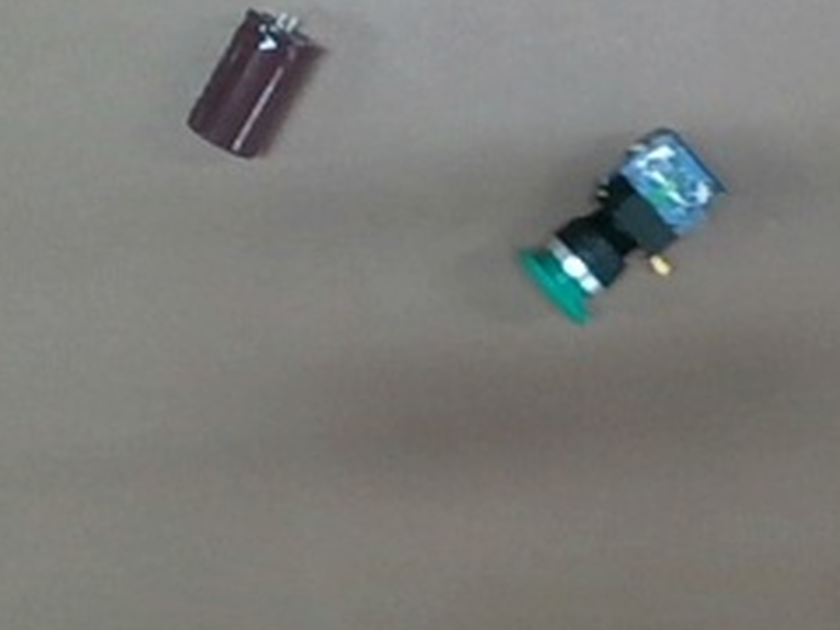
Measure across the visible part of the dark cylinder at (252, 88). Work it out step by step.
Real span ≈ 5.5 cm
Endpoints: (221, 144), (291, 19)
Span in pixels = √((291 − 221)² + (144 − 19)²) = 143 px
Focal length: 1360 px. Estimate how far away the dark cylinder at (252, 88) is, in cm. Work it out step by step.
Distance from the camera = focal length × real span ÷ span in pixels = 1360 × 5.5 ÷ 143 = 52.3 cm
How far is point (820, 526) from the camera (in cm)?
55.9
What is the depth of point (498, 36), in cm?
53.3
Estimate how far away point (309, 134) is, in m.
0.54
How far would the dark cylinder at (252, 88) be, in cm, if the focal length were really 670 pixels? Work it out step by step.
Distance from the camera = focal length × real span ÷ span in pixels = 670 × 5.5 ÷ 143 = 25.8 cm
